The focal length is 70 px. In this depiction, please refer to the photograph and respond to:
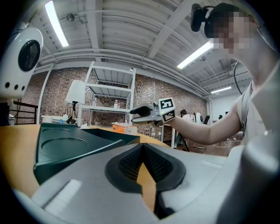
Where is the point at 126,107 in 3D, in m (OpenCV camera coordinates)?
(-0.365, -0.115, 1.726)

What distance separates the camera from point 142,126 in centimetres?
205.3

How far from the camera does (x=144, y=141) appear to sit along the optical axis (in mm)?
431

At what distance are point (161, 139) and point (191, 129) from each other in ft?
7.395

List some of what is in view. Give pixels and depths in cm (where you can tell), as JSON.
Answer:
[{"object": "dark green case", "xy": [65, 148]}, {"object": "tissue box", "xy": [124, 128], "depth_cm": 49.7}]

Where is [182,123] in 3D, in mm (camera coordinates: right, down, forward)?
(191, 57, 274)

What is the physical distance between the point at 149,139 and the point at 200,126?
0.352 metres

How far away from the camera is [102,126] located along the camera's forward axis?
1584 mm

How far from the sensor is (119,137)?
369mm

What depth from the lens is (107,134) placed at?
0.391 m

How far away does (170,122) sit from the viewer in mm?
279

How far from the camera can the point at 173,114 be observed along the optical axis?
0.768ft

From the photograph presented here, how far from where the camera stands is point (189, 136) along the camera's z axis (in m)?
0.257
